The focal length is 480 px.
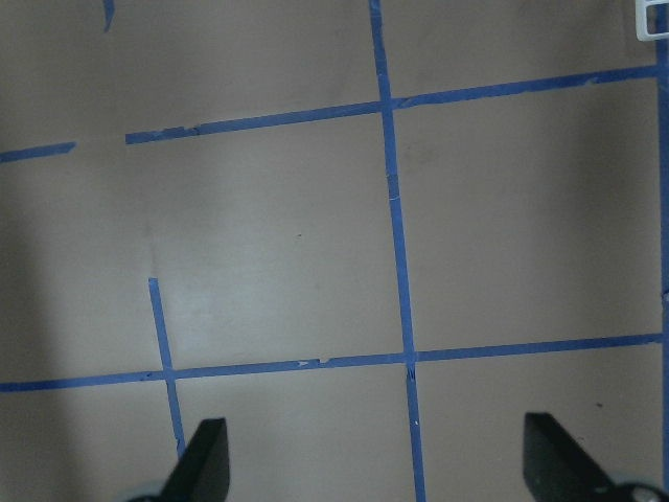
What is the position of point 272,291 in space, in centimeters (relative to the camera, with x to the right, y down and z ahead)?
(-6.7, 4.2, 47.2)

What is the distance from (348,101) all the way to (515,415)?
1.114ft

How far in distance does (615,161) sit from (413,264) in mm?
199

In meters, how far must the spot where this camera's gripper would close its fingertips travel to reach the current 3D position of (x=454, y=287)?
0.313

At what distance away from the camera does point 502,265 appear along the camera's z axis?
1.475 ft

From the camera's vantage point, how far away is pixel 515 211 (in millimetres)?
441

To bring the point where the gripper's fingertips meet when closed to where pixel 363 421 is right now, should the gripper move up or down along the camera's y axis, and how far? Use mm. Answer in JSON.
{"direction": "down", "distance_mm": 115}

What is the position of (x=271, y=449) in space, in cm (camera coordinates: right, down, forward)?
(-7.2, 20.8, 49.8)

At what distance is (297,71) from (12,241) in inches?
13.22

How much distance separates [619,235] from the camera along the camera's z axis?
1.431 feet

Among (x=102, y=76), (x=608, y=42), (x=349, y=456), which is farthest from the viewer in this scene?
(x=349, y=456)

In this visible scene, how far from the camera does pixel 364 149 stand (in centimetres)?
44.4

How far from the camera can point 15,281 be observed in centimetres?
49.5

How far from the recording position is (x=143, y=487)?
519 millimetres

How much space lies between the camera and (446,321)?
46.2cm

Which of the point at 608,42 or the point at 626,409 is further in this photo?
the point at 626,409

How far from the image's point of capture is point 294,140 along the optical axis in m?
0.449

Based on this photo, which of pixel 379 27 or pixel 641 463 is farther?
pixel 641 463

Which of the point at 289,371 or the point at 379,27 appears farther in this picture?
the point at 289,371

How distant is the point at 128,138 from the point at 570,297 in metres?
0.443

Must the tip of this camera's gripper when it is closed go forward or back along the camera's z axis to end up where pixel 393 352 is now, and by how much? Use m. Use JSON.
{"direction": "forward", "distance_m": 0.312}

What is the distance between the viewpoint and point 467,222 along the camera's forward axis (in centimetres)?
44.6

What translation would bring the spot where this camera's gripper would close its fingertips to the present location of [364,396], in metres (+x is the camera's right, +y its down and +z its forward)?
(0.013, 0.088, 0.321)

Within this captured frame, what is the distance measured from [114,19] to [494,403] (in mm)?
512

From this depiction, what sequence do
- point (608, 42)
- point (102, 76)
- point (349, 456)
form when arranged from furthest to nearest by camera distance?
point (349, 456), point (102, 76), point (608, 42)

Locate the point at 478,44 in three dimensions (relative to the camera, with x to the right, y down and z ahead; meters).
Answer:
(0.120, -0.178, 0.422)

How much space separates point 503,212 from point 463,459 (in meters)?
0.248
